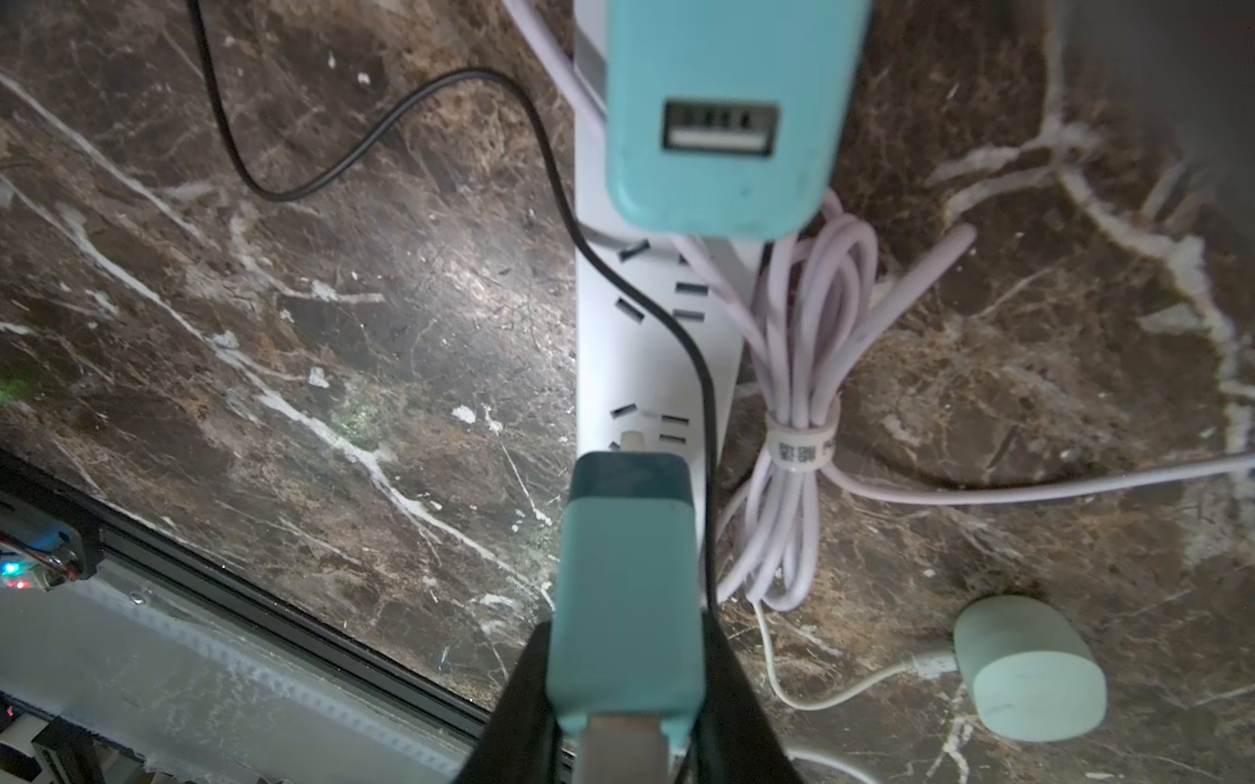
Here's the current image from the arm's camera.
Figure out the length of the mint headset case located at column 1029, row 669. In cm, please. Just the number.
6.0
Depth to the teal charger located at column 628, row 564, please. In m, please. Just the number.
0.080
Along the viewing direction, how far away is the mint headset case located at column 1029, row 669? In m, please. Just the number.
0.157
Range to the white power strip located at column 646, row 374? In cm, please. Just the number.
11.7
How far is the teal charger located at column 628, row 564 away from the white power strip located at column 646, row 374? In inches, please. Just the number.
2.0
